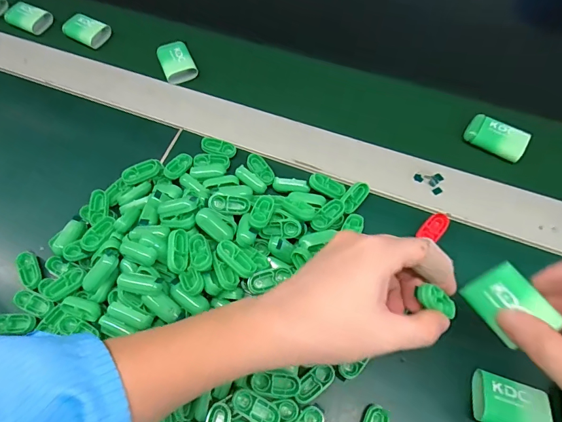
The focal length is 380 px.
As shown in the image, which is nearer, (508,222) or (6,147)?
(508,222)

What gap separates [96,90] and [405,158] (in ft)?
1.103

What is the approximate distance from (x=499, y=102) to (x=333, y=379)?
58.2 centimetres

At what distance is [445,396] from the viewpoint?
28.1 centimetres

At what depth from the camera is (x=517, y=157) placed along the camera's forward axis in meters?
0.370

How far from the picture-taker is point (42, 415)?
182mm

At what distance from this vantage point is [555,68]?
0.612 m

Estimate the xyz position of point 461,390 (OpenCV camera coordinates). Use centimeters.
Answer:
(12.7, 12.7, 28.3)

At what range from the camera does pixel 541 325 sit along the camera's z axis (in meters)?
0.223

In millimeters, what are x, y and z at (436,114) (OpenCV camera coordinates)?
(195, -123, 505)

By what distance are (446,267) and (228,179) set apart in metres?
0.188

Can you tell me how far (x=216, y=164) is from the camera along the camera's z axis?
34.9cm

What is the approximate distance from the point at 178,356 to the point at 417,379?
179mm

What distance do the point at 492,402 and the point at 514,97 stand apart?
548mm

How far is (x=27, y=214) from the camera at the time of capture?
52.1 centimetres

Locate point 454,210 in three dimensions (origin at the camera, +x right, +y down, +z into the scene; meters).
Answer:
(0.149, -0.001, 0.348)

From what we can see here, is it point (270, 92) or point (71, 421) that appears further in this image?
point (270, 92)

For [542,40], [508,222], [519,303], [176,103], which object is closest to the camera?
[519,303]

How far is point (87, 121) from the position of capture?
0.554m

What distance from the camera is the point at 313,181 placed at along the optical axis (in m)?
0.336

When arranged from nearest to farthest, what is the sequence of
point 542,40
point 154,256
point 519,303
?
point 519,303, point 154,256, point 542,40

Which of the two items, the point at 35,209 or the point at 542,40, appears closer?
the point at 35,209
